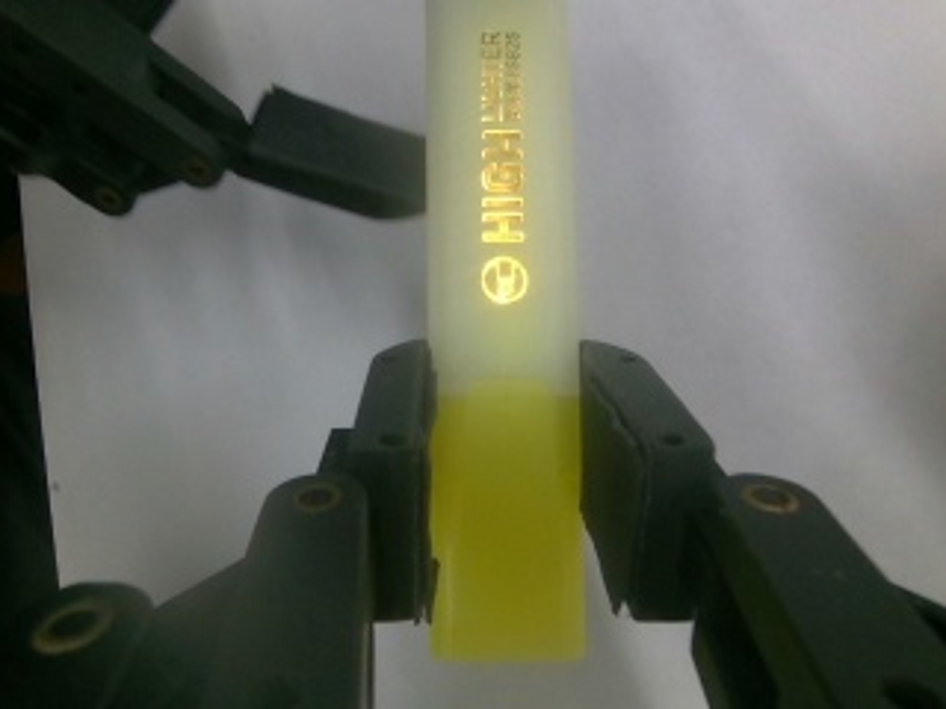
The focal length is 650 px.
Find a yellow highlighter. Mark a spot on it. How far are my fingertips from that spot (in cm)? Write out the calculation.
Where the fingertips would meet: pixel (496, 391), depth ~ 11.2 cm
Yellow highlighter: pixel (504, 450), depth ~ 8.5 cm
Ahead = object depth - fingertip depth = 8.5 - 11.2 = -2.7 cm
Right of the fingertips ~ -0.1 cm
Down from the fingertips ~ 0.6 cm
Distance = sqrt(ahead**2 + right**2 + down**2) = sqrt((-2.7)**2 + (-0.1)**2 + 0.6**2) = 2.8 cm
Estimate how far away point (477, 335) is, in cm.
8.5
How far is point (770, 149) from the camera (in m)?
0.16
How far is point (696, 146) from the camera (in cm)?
16.8
